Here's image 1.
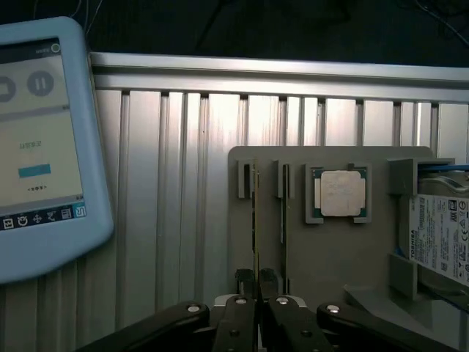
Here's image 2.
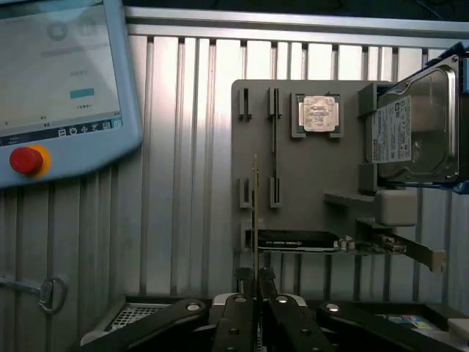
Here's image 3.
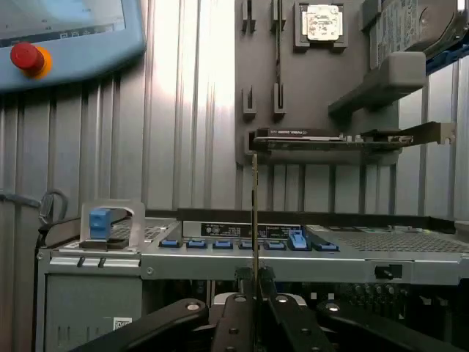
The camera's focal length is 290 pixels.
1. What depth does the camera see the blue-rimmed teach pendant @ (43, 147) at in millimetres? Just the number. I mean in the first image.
256
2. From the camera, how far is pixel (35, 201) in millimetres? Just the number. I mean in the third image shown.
354
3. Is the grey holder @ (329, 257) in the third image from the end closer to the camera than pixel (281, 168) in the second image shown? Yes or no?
Yes
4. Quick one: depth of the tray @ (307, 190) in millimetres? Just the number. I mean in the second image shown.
363
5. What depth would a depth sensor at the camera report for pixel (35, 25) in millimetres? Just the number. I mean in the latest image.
324
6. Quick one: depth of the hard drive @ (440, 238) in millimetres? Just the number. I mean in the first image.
227
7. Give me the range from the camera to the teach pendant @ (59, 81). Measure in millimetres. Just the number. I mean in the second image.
332
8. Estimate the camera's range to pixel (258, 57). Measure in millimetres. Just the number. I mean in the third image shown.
359
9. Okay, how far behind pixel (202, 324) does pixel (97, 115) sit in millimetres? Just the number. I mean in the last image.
265
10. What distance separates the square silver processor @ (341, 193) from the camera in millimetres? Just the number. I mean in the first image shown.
274
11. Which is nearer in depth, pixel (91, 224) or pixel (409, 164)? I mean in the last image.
pixel (91, 224)
